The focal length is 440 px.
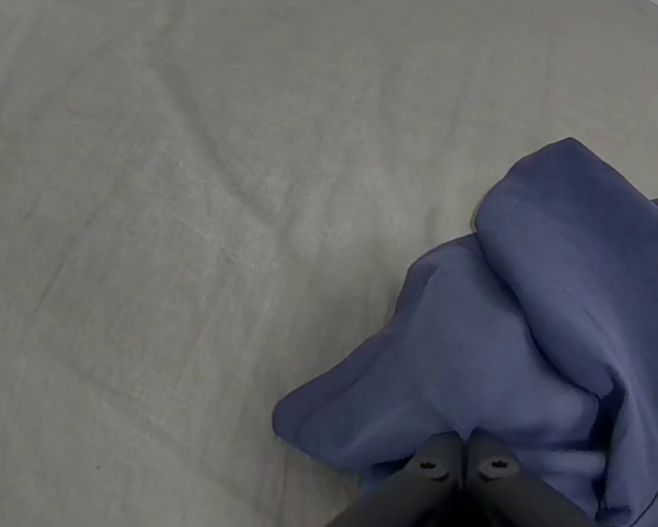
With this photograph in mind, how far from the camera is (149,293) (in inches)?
8.46

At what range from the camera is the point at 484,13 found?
0.436m

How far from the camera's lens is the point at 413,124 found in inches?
11.68

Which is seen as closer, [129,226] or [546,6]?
[129,226]

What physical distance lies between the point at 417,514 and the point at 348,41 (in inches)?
14.58

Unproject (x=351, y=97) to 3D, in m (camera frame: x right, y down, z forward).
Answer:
(0.012, -0.120, 0.308)

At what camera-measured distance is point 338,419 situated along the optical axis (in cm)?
16.0

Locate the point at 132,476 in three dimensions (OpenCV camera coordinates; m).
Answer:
(-0.089, 0.088, 0.167)

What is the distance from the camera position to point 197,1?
38.5 centimetres

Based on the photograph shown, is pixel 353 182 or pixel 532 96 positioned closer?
pixel 353 182

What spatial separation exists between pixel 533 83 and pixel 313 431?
0.353m

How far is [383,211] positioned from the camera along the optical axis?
0.822 ft

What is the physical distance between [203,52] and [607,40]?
50.7 cm

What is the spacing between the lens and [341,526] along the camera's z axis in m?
0.074

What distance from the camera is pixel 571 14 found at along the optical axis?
1.615 feet

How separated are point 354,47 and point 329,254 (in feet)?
0.705

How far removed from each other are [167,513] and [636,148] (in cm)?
42.5

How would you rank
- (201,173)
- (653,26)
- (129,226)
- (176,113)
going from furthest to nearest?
(653,26) → (176,113) → (201,173) → (129,226)

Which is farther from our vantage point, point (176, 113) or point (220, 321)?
point (176, 113)

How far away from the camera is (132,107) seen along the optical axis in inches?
11.39

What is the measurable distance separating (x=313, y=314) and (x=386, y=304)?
0.037 meters

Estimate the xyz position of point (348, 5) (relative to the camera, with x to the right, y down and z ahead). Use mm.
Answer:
(5, -259, 402)

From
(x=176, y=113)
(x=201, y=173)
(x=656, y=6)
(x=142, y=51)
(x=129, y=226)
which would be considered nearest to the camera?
(x=129, y=226)
